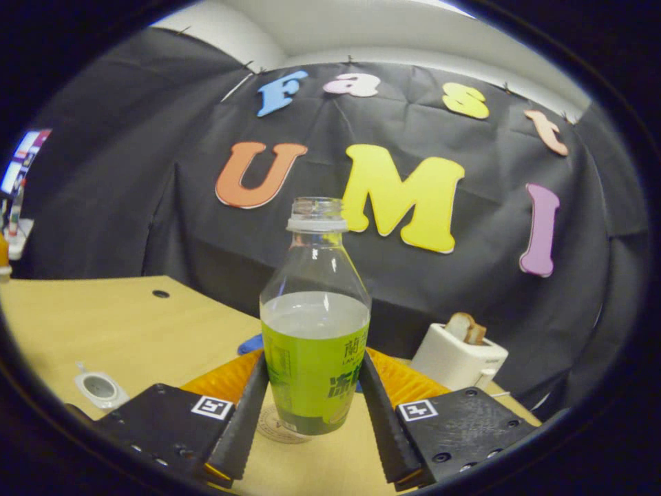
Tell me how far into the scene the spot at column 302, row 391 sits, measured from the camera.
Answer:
9.8 cm
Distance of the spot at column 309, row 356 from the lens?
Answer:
9.3 cm
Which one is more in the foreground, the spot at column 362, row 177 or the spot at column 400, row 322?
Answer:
The spot at column 400, row 322
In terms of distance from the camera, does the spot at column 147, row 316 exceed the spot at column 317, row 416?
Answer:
Yep
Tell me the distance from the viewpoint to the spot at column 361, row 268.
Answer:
58.8 cm
